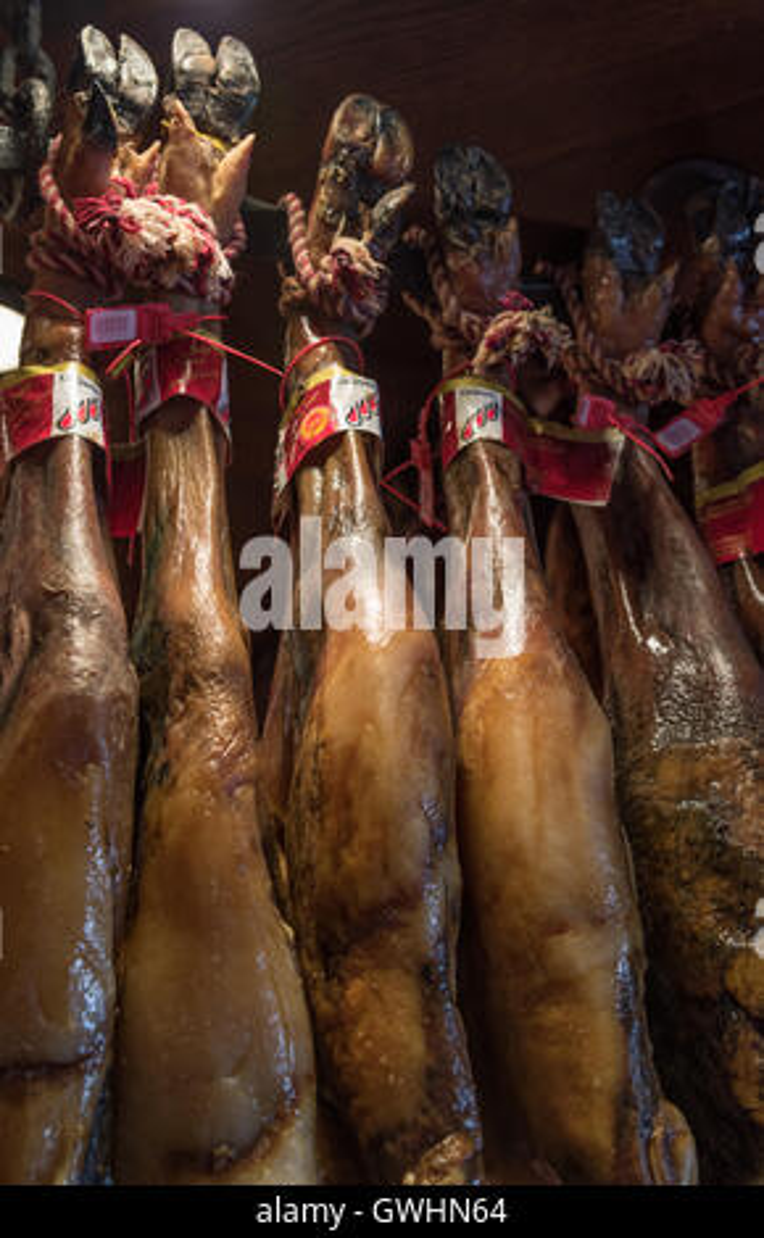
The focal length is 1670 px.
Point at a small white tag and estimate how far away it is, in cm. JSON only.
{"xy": [77, 406], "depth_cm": 105.2}
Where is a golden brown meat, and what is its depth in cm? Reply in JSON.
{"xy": [204, 815], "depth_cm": 93.9}
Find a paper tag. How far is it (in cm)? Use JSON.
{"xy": [530, 441], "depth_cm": 123.6}
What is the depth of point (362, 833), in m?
0.957
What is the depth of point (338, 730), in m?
0.990
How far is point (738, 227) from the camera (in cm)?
132.9
